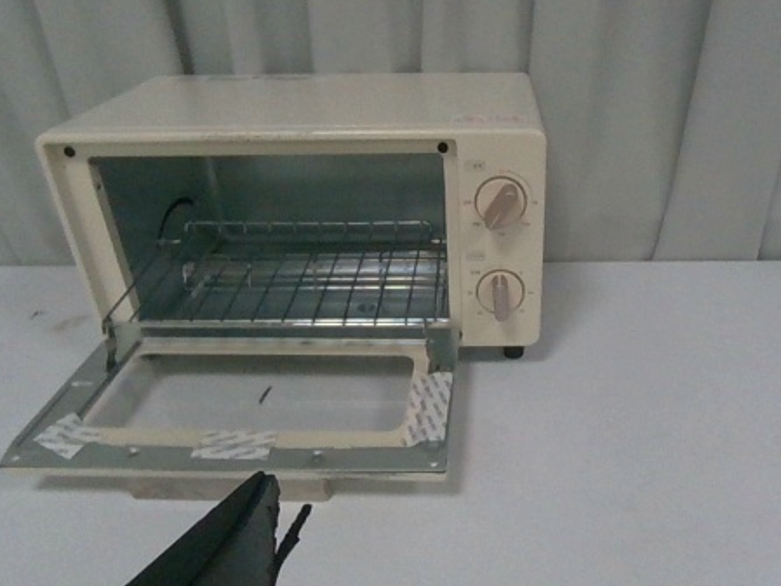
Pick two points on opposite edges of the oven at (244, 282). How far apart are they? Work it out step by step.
Real size ~ 34.2 cm
Edges: (84, 281), (540, 286)
Size in pixels = sqrt((540 - 84)**2 + (286 - 281)**2) = 456 px
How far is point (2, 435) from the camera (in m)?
0.510
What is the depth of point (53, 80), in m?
0.634
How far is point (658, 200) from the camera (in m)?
0.696
